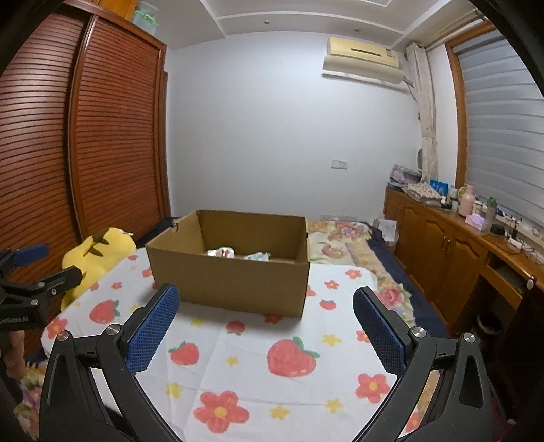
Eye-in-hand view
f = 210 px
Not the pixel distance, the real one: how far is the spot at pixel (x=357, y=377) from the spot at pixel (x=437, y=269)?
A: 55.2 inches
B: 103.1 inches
A: 55.2 inches
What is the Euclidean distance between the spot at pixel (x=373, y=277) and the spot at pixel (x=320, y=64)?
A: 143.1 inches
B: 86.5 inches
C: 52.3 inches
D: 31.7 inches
B: 86.5 inches
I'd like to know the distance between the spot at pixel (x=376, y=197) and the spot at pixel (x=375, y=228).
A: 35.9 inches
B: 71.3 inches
A: 35.9 inches
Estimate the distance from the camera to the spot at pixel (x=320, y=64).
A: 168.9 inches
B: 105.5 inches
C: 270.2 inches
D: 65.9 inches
D: 65.9 inches
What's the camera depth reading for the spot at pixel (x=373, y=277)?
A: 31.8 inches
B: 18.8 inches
B: 18.8 inches
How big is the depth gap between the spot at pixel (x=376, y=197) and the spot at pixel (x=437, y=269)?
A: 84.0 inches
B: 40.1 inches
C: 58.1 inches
B: 40.1 inches
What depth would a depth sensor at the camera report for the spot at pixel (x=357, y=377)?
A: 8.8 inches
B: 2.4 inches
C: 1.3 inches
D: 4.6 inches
A: 8.8 inches
